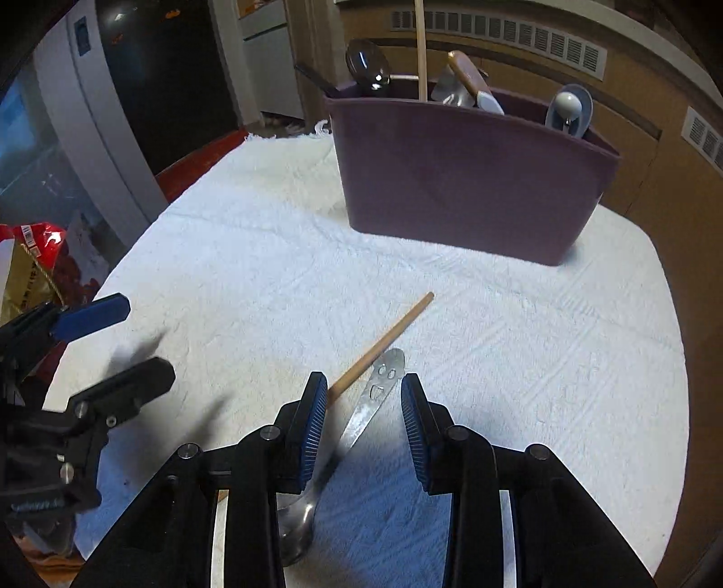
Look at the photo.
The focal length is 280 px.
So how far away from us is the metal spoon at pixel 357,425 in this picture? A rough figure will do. Somewhere near 0.13 m.
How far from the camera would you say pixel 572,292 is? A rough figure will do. Its depth is about 0.17 m.
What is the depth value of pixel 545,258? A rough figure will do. I'd say 0.18 m.
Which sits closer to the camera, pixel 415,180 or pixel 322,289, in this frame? Pixel 415,180 is the nearer one.
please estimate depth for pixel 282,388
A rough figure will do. Around 0.15 m.
